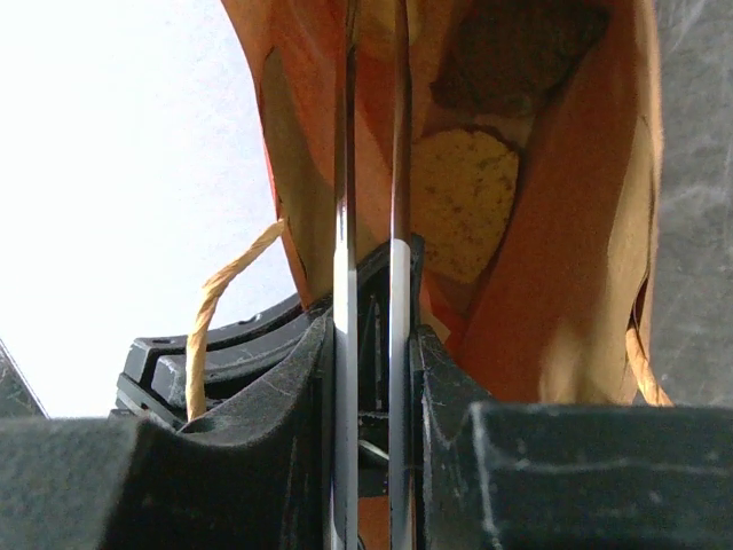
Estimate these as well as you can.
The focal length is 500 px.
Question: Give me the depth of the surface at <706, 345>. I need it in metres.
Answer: about 0.234 metres

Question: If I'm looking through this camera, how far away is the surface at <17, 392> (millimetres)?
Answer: about 110 millimetres

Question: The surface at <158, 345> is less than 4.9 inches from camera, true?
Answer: no

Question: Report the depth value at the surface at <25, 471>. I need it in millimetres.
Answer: about 34 millimetres

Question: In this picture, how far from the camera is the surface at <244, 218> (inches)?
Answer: about 24.6 inches

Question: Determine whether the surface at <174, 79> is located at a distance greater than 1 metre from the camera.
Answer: no

